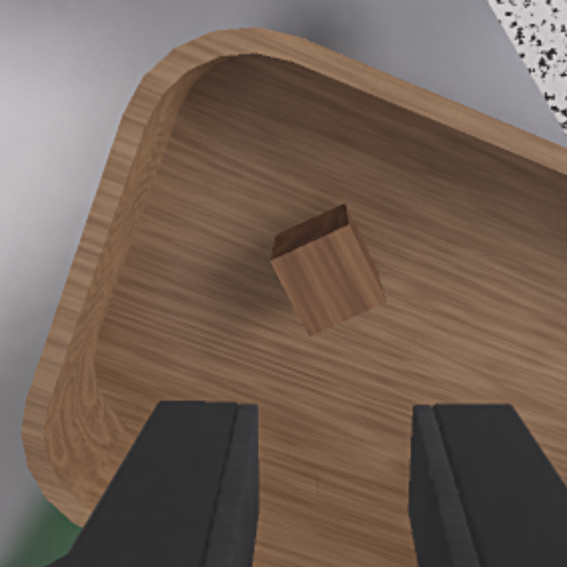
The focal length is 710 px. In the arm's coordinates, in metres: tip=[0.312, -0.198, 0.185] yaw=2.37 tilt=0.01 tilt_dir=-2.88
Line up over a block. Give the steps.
Block: at (327, 271)
Spot straight below the gripper: (322, 206)
Offset right in the image ≈ 0.001 m
Offset up in the image ≈ -0.012 m
Image right, in the arm's axes = (cos(yaw), sin(yaw)) = (cos(2.37), sin(2.37)) = (-0.717, 0.697)
Image up, in the arm's axes = (-sin(yaw), cos(yaw)) = (-0.697, -0.717)
Move = offset right × image right + offset up × image up = 0.001 × (-0.717, 0.697) + (-0.012) × (-0.697, -0.717) = (0.008, 0.009) m
Goal = tip + move = (0.312, -0.198) + (0.008, 0.009) = (0.320, -0.189) m
Length of the move = √(0.008² + 0.009²) = 0.012 m
Lined up before moving (within 0.02 m)? 0.012 < 0.02, so yes
